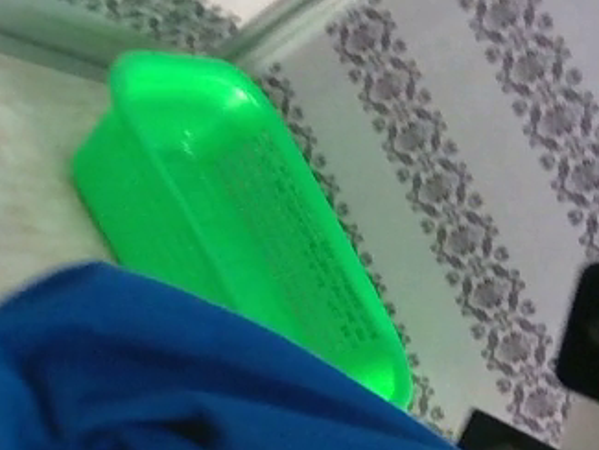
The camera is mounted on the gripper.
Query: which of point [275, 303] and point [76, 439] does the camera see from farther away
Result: point [275, 303]
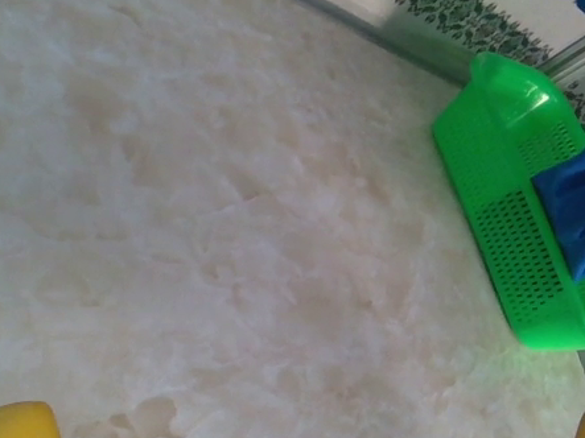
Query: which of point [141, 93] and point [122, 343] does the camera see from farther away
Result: point [141, 93]
